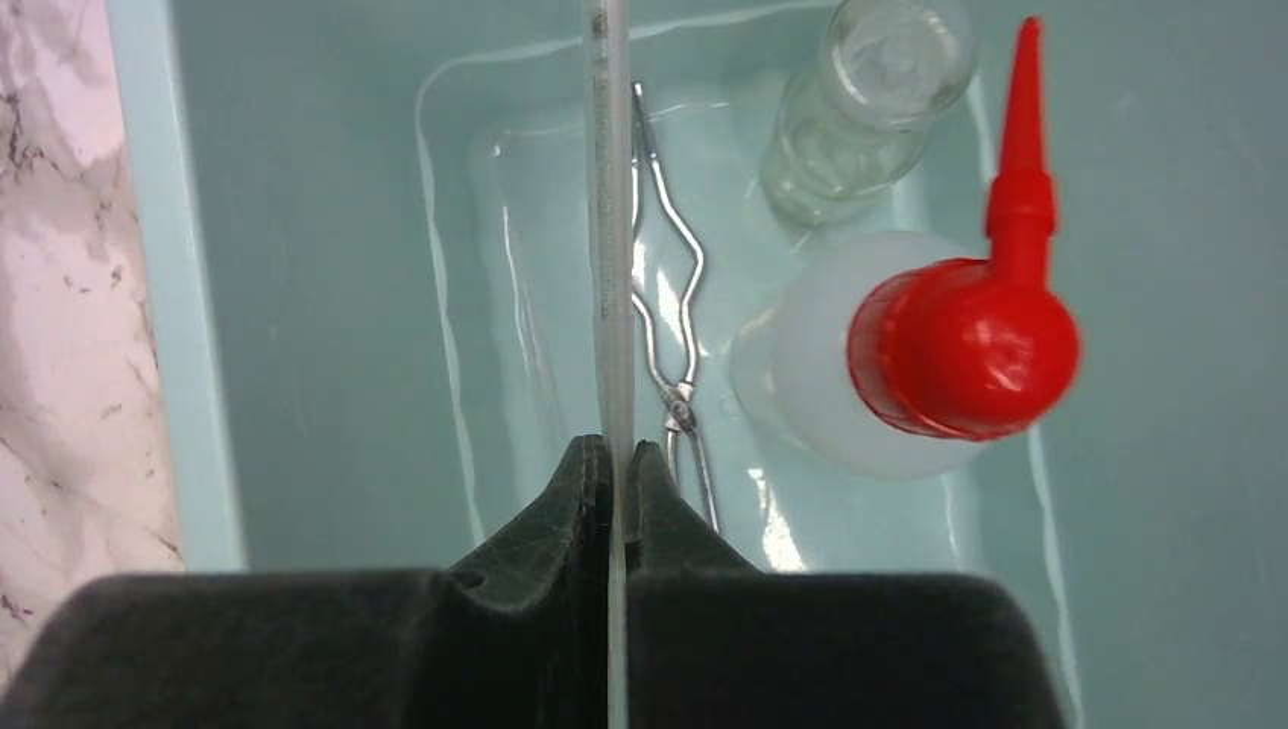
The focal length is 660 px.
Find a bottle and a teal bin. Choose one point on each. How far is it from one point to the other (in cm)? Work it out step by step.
Bottle: at (892, 69), depth ~ 16.0 cm
Teal bin: at (356, 129), depth ~ 17.3 cm
Difference in the image plane ~ 13.7 cm
Depth difference = 17.3 - 16.0 = 1.3 cm
Straight-line distance = sqrt(difference in the image plane**2 + depth difference**2) = sqrt(13.7**2 + 1.3**2) = 13.8 cm
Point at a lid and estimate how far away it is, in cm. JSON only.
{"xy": [963, 333], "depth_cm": 10.1}
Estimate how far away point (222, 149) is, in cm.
12.0
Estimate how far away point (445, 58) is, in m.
0.202
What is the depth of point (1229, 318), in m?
0.134
